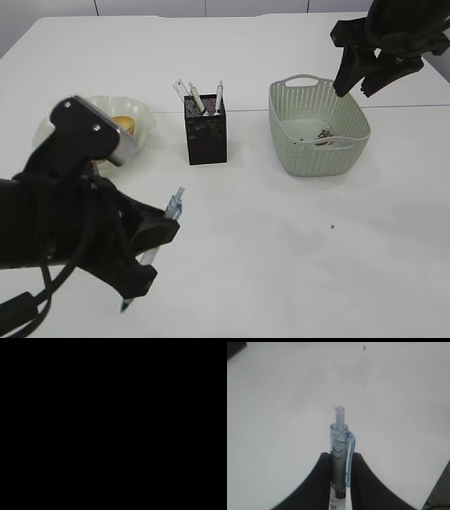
camera-to-spot at pixel (238, 445) distance = 29 cm
measured distance the spot at pixel (410, 474) to the spot at pixel (235, 416) = 30 cm
lens-to-spot at pixel (410, 474) distance = 29 cm
